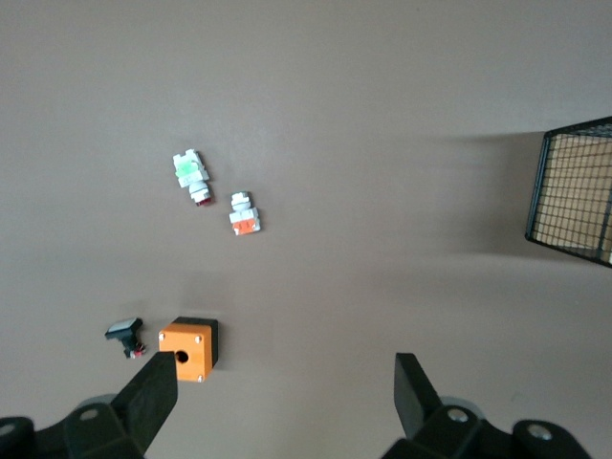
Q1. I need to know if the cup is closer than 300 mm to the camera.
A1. The camera can't see the cup from here.

